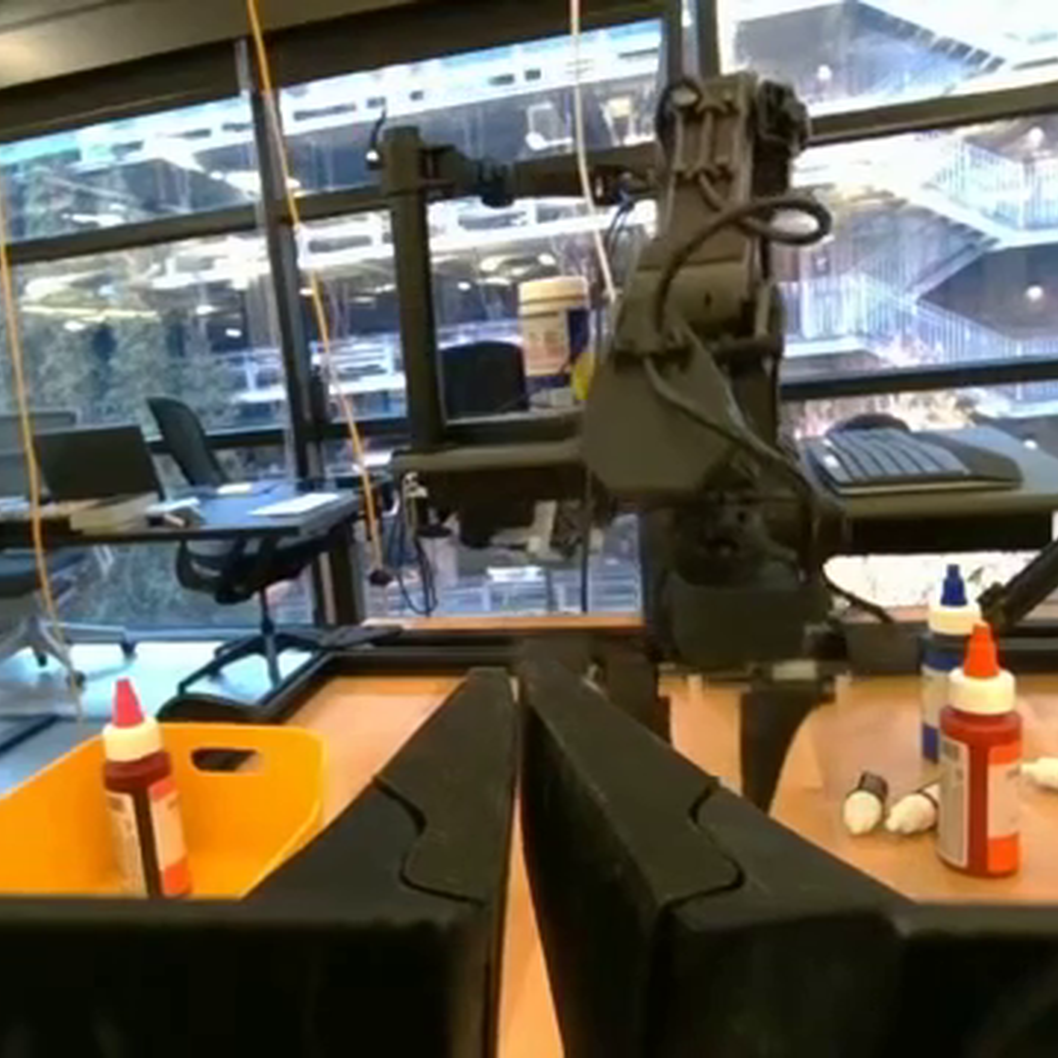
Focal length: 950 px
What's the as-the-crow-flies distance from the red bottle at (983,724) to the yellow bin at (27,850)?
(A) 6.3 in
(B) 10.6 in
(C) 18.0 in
(C) 18.0 in
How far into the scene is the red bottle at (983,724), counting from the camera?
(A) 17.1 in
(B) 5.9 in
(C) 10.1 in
(A) 17.1 in
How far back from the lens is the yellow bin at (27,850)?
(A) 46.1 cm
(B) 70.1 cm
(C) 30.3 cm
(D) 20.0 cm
(A) 46.1 cm
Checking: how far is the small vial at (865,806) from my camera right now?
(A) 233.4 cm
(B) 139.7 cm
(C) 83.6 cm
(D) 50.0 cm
(D) 50.0 cm
